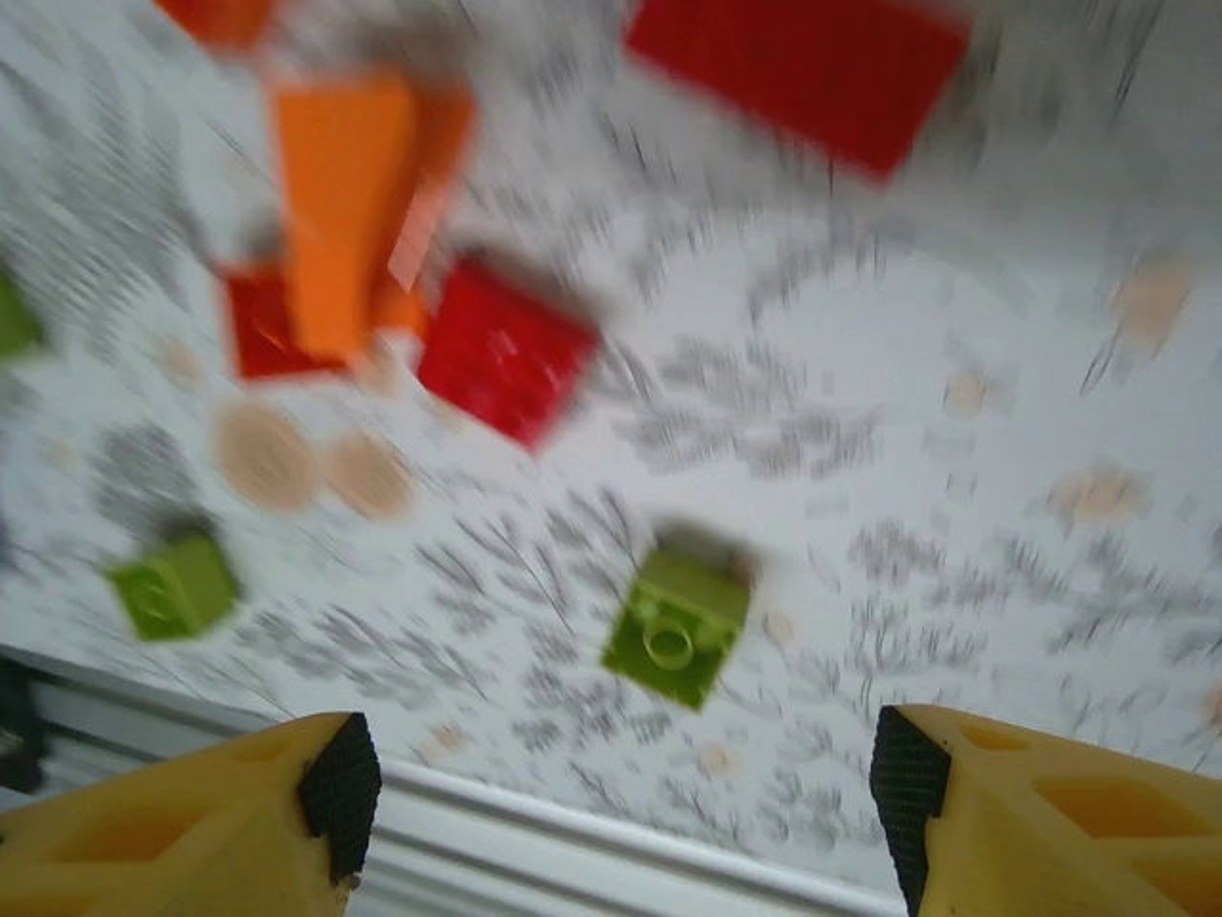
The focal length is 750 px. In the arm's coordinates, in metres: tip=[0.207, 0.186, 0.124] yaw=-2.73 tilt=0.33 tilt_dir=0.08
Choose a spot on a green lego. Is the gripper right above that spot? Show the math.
Green lego: at (673, 627)
Going straight down, the gripper lands at: (755, 455)
Error right in the image ≈ -0.018 m
Error up in the image ≈ -0.044 m
Image right, in the arm's axes = (cos(yaw), sin(yaw)) = (cos(-2.73), sin(-2.73)) = (-0.916, -0.400)
Image up, in the arm's axes = (-sin(yaw), cos(yaw)) = (0.400, -0.916)
Move = error right × image right + error up × image up = -0.018 × (-0.916, -0.400) + (-0.044) × (0.400, -0.916) = (-0.001, 0.048) m
Goal = tip + move = (0.207, 0.186) + (-0.001, 0.048) = (0.206, 0.234) m
Distance to move = √((-0.001)² + 0.048²) = 0.048 m
Lined up (within 0.02 m)? 0.048 ≥ 0.02, so no
